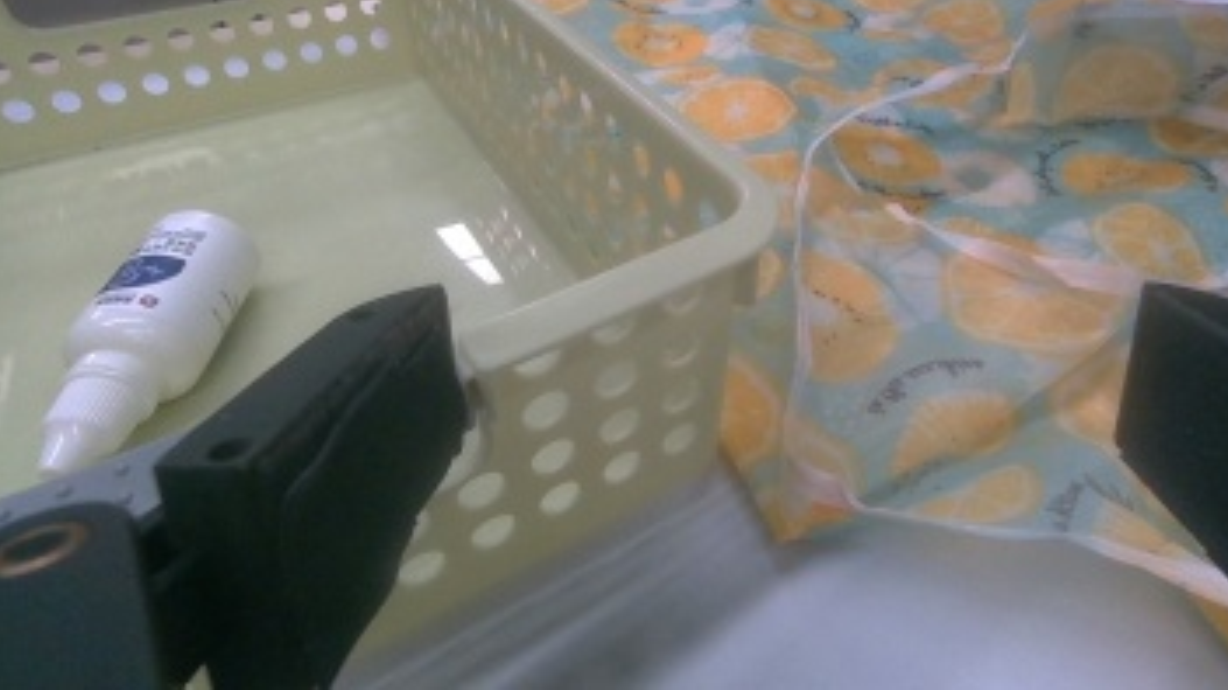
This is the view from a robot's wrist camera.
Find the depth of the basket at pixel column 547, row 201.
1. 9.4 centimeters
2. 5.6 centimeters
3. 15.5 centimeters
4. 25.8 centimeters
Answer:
4
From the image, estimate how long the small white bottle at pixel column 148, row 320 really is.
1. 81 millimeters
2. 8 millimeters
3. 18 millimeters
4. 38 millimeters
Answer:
1
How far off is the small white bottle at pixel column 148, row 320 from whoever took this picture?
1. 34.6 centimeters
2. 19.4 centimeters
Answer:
2
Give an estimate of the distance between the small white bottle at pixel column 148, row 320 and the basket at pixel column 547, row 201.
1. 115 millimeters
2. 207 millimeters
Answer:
1
